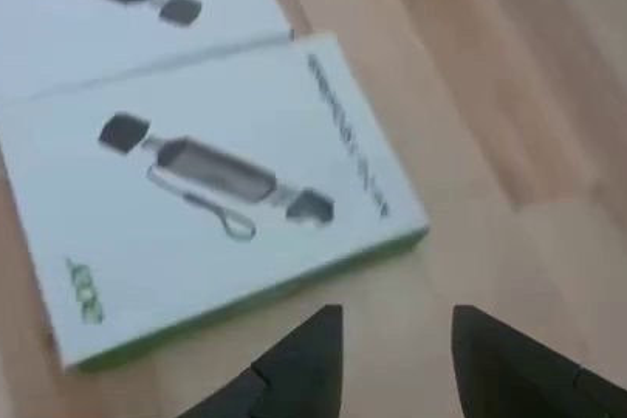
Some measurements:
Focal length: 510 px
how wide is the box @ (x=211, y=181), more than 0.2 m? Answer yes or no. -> No.
